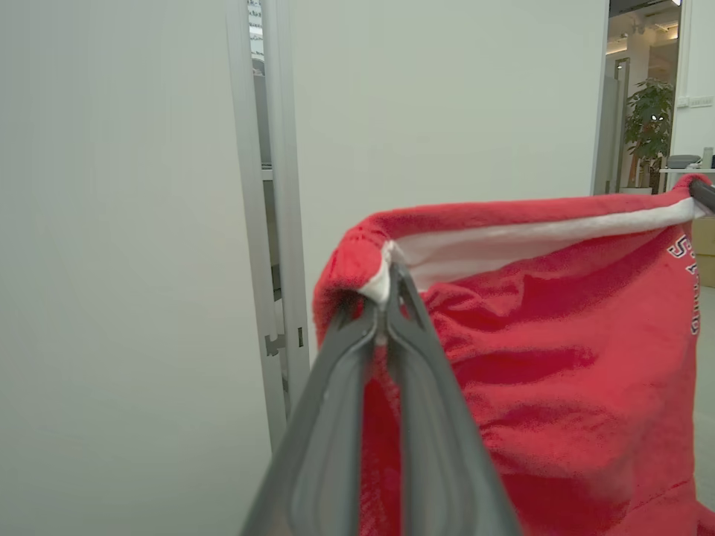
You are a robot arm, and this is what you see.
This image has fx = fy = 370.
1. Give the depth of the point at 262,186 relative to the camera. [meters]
0.539 m.
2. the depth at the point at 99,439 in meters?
The depth is 0.479 m.
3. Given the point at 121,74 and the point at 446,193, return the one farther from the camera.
The point at 446,193 is further away.
